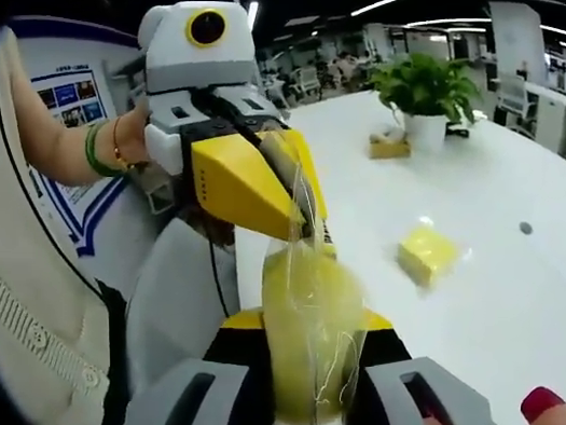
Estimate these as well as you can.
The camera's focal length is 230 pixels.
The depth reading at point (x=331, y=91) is 188 in.
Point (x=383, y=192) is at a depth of 21 in.
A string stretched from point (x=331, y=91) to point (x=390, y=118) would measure 179 in.
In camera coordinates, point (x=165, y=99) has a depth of 4 in.
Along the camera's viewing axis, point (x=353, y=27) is 150 in out.
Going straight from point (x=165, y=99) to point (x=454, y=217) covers 20 in.
